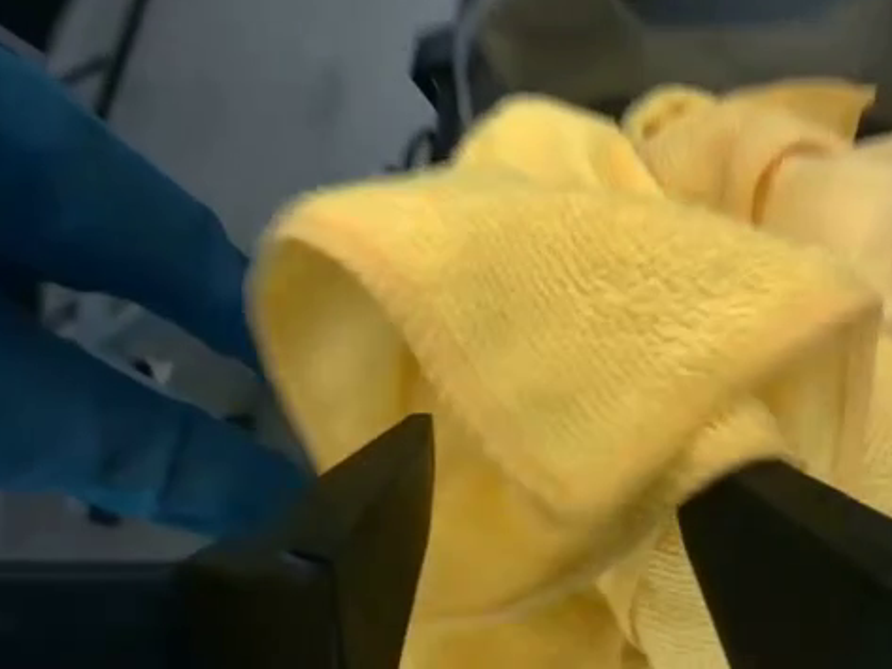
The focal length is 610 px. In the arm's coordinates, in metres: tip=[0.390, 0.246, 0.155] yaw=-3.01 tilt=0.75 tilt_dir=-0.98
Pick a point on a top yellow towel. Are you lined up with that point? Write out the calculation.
Top yellow towel: pixel (517, 274)
Spot straight below the gripper: (560, 438)
Offset right in the image ≈ 0.001 m
Offset up in the image ≈ 0.024 m
Image right, in the arm's axes = (cos(yaw), sin(yaw)) = (cos(-3.01), sin(-3.01)) = (-0.991, -0.131)
Image up, in the arm's axes = (-sin(yaw), cos(yaw)) = (0.131, -0.991)
Move = offset right × image right + offset up × image up = 0.001 × (-0.991, -0.131) + 0.024 × (0.131, -0.991) = (0.002, -0.024) m
New position = tip + move = (0.390, 0.246) + (0.002, -0.024) = (0.392, 0.222) m
Distance to move = √(0.002² + (-0.024)²) = 0.024 m
Lined up (within 0.02 m)? 0.024 ≥ 0.02, so no
